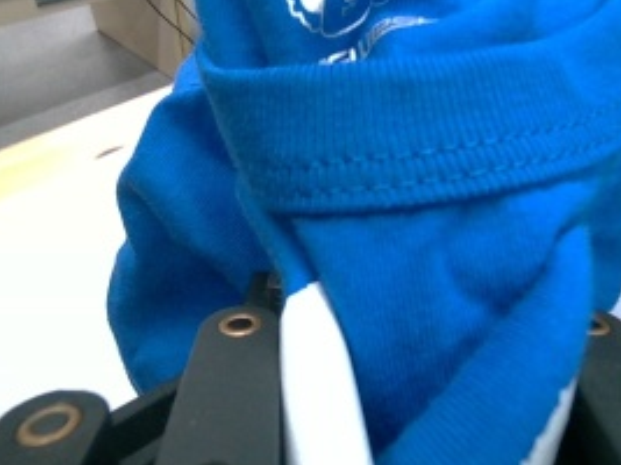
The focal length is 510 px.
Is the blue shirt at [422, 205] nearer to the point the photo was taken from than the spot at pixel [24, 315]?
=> Yes.
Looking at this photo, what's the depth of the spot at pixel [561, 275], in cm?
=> 6.8 cm.
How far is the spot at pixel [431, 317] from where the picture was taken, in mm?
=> 70 mm.
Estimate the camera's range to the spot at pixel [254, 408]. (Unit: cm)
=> 6.2 cm.
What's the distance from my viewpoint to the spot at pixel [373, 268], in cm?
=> 7.1 cm.
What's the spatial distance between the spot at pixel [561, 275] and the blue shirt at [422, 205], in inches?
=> 0.8 in.
